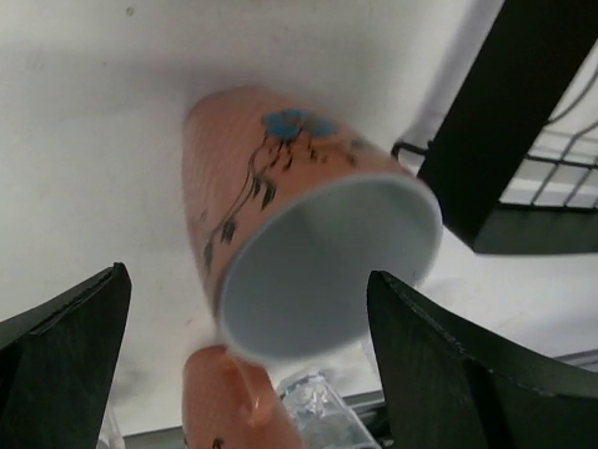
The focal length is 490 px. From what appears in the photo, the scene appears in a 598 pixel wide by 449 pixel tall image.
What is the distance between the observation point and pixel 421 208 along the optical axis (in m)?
0.16

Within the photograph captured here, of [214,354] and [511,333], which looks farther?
[511,333]

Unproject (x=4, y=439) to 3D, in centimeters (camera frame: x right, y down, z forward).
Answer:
(-4.9, 3.6, 7.7)

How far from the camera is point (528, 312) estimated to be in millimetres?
481

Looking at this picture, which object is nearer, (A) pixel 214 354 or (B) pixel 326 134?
(B) pixel 326 134

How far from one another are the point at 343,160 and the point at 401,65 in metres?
0.13

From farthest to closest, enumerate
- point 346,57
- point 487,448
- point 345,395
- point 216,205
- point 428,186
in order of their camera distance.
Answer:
point 345,395, point 428,186, point 346,57, point 216,205, point 487,448

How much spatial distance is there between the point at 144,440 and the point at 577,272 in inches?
16.02

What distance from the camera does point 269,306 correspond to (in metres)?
0.18

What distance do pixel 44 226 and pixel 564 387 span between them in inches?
8.47

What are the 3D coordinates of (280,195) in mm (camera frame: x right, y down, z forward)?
(-5, -8, 134)

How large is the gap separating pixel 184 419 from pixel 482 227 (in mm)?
202

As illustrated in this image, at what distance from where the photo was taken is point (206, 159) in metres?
0.17

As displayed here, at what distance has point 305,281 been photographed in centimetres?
19.8

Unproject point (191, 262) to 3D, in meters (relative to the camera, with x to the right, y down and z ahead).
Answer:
(-0.059, 0.021, 0.267)

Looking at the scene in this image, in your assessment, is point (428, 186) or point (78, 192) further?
point (428, 186)

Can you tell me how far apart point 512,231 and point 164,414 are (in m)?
0.26

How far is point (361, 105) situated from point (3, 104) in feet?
0.54

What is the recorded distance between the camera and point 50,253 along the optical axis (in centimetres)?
22.6

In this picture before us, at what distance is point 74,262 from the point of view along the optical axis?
235 mm

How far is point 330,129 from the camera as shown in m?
0.16

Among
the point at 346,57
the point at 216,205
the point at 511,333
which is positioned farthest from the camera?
the point at 511,333

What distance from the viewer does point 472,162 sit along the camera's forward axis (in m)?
0.23
